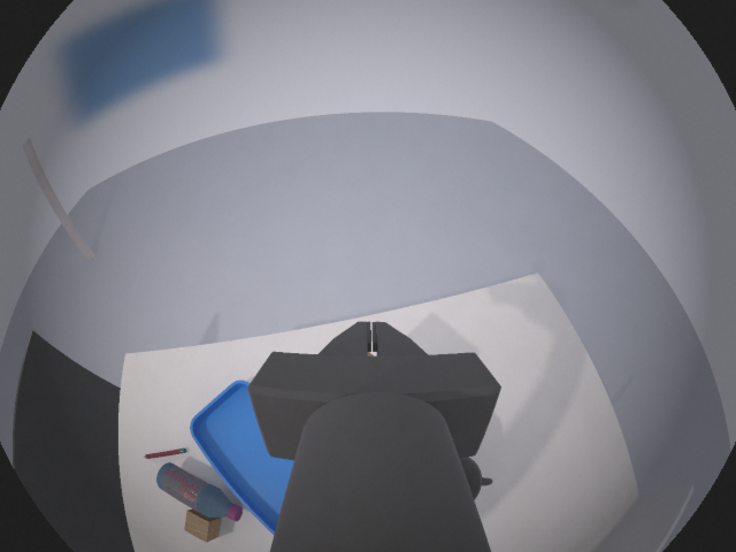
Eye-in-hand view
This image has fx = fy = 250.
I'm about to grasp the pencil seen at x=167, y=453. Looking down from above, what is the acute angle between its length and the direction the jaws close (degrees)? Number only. 26
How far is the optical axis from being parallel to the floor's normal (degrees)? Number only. 39
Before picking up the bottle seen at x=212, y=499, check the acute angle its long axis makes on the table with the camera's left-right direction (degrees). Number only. 8
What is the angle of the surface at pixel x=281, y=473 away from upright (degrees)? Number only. 90
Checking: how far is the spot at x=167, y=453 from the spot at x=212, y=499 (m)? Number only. 0.149
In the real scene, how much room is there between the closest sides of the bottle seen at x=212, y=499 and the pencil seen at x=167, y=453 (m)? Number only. 0.023
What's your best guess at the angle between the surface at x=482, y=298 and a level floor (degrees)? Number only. 0
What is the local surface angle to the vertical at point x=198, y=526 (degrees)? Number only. 90
